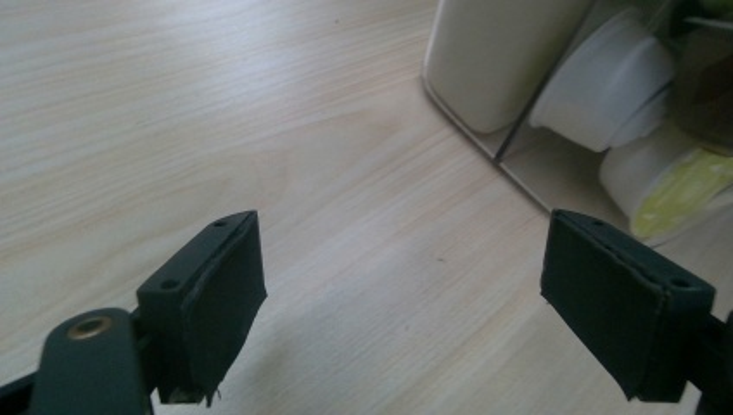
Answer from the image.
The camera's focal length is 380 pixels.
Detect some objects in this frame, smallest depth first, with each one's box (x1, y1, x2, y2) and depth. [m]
white plastic cup: [529, 9, 674, 152], 0.131 m
white plastic cup: [600, 121, 733, 244], 0.141 m
white plastic container: [424, 0, 591, 133], 0.156 m
clear plastic organizer: [424, 0, 733, 290], 0.181 m

